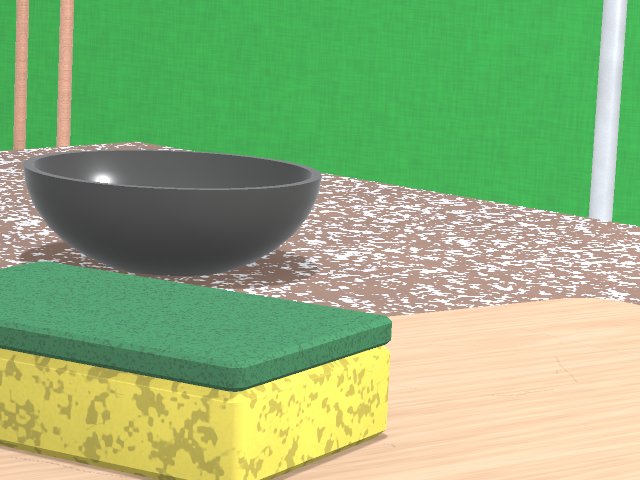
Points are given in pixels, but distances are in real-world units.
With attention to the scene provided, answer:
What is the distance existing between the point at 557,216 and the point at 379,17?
254.5 cm

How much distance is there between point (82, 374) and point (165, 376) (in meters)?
0.021

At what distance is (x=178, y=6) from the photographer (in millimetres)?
3495

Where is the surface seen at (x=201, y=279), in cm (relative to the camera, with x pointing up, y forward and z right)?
(-1.2, 64.9, -3.7)

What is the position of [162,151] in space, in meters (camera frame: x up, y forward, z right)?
(0.030, 0.711, -0.053)

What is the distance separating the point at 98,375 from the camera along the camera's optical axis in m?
0.428

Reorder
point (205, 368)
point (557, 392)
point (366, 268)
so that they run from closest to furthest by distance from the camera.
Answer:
point (205, 368), point (557, 392), point (366, 268)

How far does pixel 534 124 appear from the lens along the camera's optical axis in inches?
127.92

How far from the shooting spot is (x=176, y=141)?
3529mm

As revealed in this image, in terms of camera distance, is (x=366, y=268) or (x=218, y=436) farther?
(x=366, y=268)

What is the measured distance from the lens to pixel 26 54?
2381 mm

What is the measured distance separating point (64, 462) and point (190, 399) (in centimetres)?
3.6

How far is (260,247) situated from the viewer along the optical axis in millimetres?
648

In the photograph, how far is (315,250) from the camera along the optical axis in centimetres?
71.2

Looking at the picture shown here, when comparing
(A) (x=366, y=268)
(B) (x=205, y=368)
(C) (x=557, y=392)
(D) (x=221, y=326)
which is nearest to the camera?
(B) (x=205, y=368)

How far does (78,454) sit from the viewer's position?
432 millimetres

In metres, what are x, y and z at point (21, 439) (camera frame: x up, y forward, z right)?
(-0.042, 0.439, -0.062)

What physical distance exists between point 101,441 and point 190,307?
0.046 m

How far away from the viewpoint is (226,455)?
0.413 m

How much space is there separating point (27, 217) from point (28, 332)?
0.322 meters

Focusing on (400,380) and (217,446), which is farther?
(400,380)
